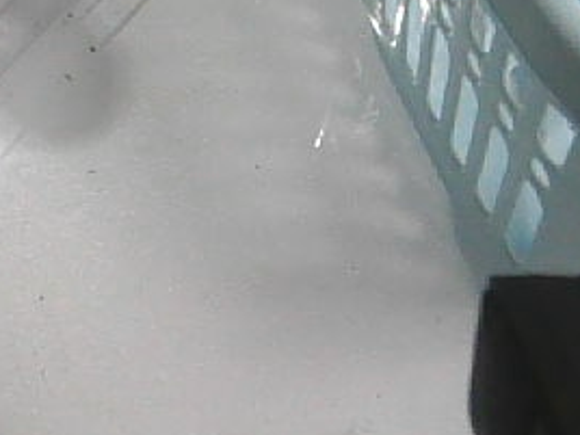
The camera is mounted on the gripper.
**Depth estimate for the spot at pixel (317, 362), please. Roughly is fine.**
about 37 centimetres

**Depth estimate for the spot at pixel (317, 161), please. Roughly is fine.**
about 40 centimetres

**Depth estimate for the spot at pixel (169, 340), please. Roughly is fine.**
about 37 centimetres

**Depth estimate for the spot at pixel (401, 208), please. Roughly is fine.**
about 39 centimetres

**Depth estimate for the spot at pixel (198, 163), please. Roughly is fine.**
about 40 centimetres

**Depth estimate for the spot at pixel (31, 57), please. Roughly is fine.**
about 42 centimetres

